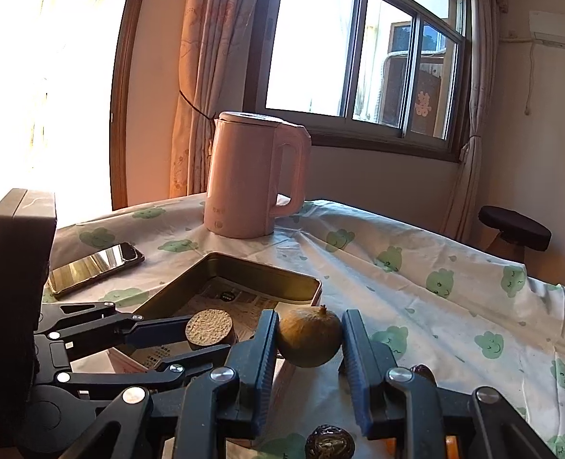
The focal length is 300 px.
Relative to the camera, the spot at pixel 252,311 sits at a depth of 33.9 cm.
Between the spot at pixel 222,92 and the spot at pixel 432,283, the greater distance from the camera belongs to the spot at pixel 222,92.
The photo places the spot at pixel 343,112 at a depth of 149.8 cm.
Between the spot at pixel 72,185 and the spot at pixel 305,346, the more distant from the lens is the spot at pixel 72,185.
From the lens, the spot at pixel 373,81 is about 155.9 cm away.
The 3D distance between the spot at pixel 343,112 and the spot at pixel 305,346 comes to 158.7 cm.
